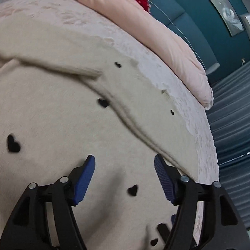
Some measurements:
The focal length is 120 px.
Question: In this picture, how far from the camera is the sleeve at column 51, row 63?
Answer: The depth is 5.8 inches.

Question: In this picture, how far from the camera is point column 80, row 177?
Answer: The depth is 3.1 inches.

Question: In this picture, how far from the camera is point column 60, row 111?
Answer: The depth is 5.5 inches.

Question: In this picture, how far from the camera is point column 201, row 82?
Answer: The depth is 38.2 inches.

